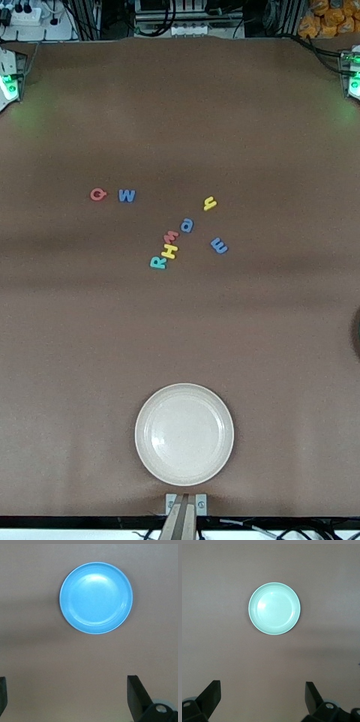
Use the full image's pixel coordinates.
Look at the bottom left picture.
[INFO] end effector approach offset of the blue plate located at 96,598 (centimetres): 42
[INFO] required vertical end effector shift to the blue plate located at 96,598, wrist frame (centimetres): 3 up
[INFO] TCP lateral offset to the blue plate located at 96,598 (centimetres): 6 right
